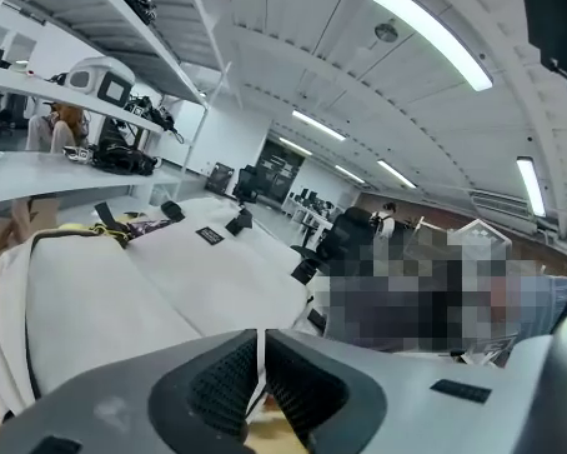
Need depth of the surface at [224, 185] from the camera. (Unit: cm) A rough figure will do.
I'd estimate 513 cm.
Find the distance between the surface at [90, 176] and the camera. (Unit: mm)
695 mm or so.
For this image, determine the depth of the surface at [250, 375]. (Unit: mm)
Maybe 86 mm.
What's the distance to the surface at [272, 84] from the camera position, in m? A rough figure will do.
Somewhere near 3.48 m.
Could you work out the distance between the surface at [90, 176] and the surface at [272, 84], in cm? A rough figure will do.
Around 398 cm.
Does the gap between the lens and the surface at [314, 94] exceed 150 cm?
yes
